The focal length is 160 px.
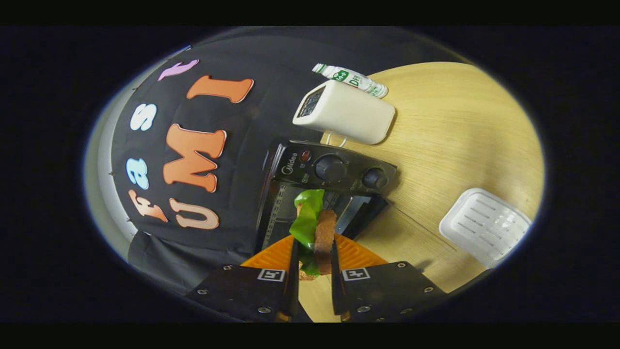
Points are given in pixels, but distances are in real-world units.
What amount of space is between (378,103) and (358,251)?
29.2 cm

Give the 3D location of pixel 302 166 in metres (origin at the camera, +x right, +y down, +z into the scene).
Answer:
(-0.014, -0.020, 0.186)

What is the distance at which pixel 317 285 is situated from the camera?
34.9cm

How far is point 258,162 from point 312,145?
50.4 cm

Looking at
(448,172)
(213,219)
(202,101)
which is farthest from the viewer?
(213,219)

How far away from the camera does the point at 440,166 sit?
0.168m

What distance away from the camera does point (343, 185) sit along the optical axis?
0.707 feet

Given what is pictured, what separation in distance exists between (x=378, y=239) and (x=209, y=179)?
2.272ft

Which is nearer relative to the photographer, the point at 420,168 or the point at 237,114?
the point at 420,168

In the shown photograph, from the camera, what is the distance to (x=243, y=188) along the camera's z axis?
26.09 inches

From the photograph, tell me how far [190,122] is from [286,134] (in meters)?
0.438

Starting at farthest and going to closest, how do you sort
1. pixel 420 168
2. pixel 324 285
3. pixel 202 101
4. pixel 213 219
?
pixel 213 219 > pixel 202 101 > pixel 324 285 > pixel 420 168

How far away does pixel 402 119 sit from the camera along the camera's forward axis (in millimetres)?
253

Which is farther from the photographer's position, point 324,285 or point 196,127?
point 196,127

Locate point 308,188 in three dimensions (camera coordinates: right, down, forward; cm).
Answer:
(-0.7, 1.1, 20.4)

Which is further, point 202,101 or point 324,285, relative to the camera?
point 202,101

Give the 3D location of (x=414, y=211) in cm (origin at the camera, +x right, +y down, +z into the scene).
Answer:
(14.5, 5.1, 19.2)

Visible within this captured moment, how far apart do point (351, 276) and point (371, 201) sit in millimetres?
205

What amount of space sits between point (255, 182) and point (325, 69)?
0.568 m

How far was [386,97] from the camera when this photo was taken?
0.308 meters

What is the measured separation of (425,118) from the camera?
202mm

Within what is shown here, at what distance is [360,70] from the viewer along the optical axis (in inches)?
18.58

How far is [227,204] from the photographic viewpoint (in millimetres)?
677
